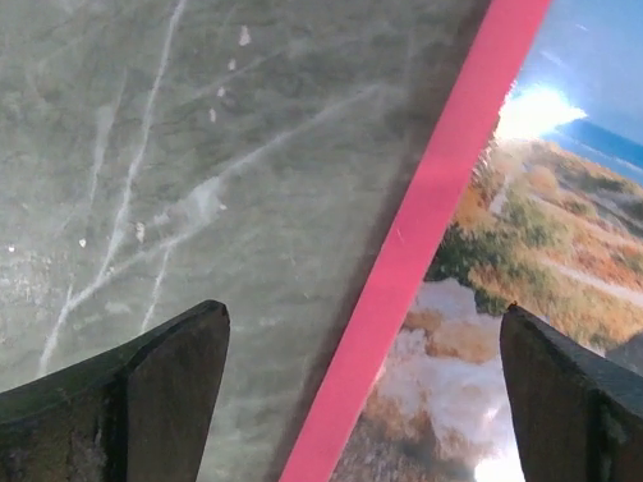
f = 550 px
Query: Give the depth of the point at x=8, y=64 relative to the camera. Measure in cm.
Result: 19.0 cm.
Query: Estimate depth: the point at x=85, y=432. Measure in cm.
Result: 8.2 cm.
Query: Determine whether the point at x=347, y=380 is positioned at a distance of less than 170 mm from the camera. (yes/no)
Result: No.
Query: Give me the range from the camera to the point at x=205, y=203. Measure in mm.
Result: 221 mm.
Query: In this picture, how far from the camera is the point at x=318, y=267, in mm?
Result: 243 mm.
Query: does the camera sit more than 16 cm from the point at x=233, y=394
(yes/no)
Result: Yes.
